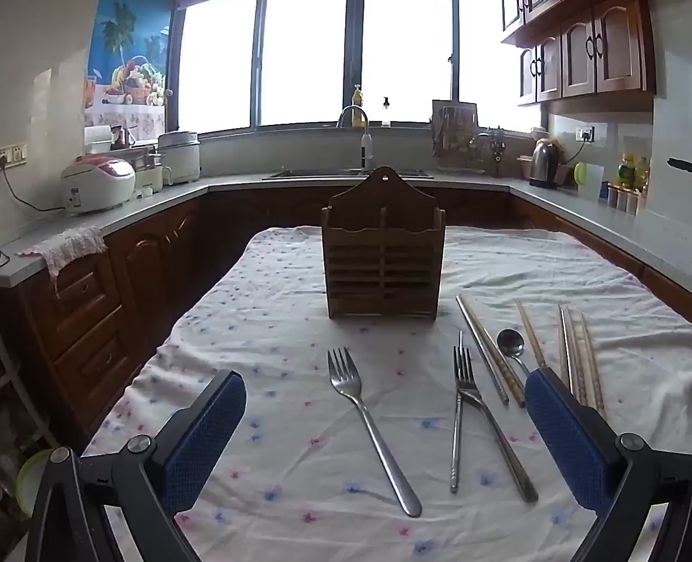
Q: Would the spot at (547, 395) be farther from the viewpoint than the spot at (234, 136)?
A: no
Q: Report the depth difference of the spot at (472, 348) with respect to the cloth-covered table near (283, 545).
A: 187 millimeters
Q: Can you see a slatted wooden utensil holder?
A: yes
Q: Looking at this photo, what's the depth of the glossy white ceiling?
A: glossy white ceiling not visible
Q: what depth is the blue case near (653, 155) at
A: not in the image
